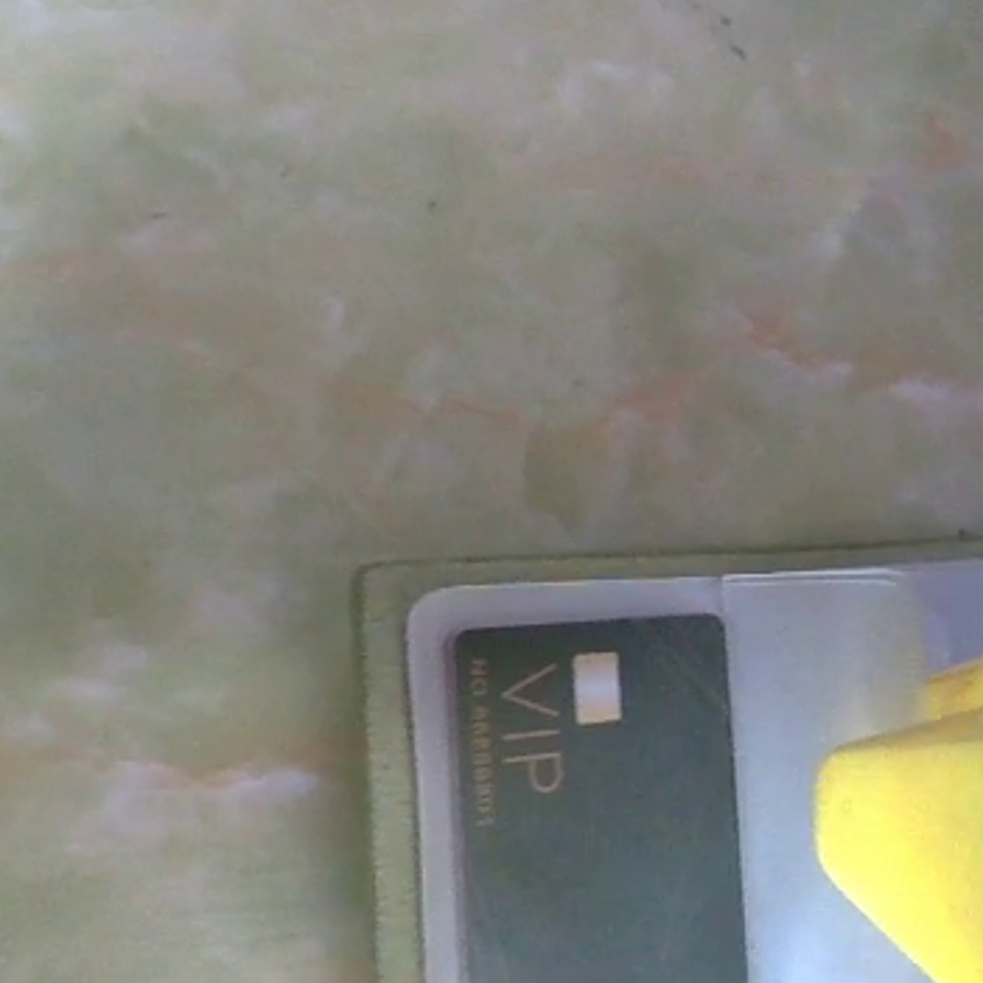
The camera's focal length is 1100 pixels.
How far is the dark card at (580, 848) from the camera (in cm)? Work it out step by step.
True size: about 4.8 cm
Edges: (462, 856), (733, 839)
Size in the image = sqrt((733 - 462)^2 + (856 - 839)^2) = 272 px
Distance = focal length * true size / size in the image = 1100 * 4.8 / 272 = 19.4 cm
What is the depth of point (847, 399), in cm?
22.5
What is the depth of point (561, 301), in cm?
21.3
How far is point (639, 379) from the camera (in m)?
0.214
